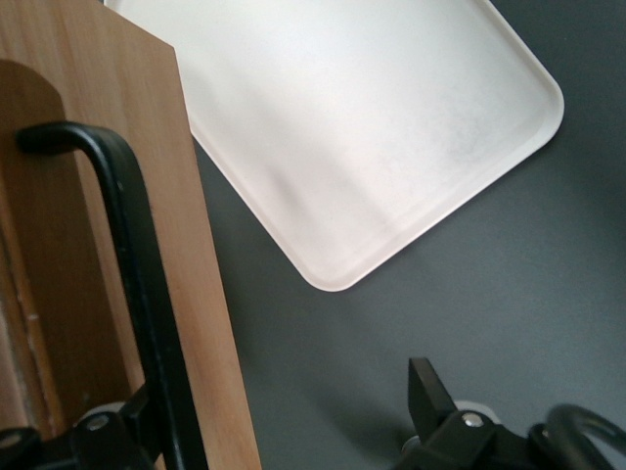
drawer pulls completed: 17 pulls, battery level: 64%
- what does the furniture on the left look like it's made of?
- it looks like wood, or something with a wood grain finish.
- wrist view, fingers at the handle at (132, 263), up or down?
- up
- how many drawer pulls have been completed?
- 17 pulls
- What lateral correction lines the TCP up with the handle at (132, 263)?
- 43 mm to the left
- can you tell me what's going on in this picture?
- it's a close view of a dark grey surface with a pale, round-cornered tray on it. a piece of wooden furniture with a black bar handle is on the left. black gripper parts poke in along the bottom edge.
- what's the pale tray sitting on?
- it's on a dark grey surface.
